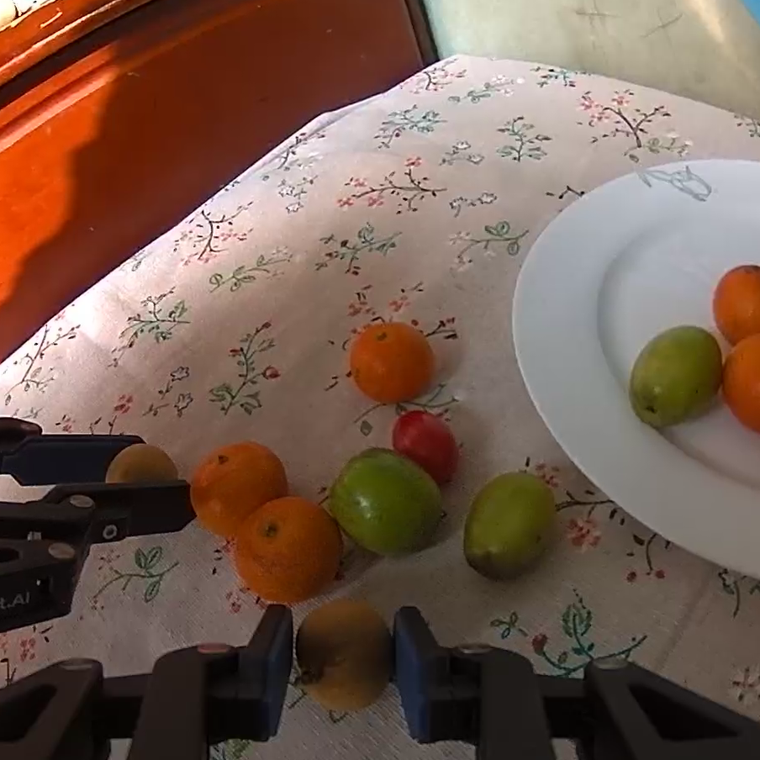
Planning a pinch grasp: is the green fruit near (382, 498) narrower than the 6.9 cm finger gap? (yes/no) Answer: yes
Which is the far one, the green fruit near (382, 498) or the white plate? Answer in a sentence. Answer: Seen from the camera, of the green fruit near (382, 498) and the white plate the further one is the white plate.
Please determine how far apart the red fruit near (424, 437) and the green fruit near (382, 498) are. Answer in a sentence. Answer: The 3D distance between the red fruit near (424, 437) and the green fruit near (382, 498) comes to 3.0 cm.
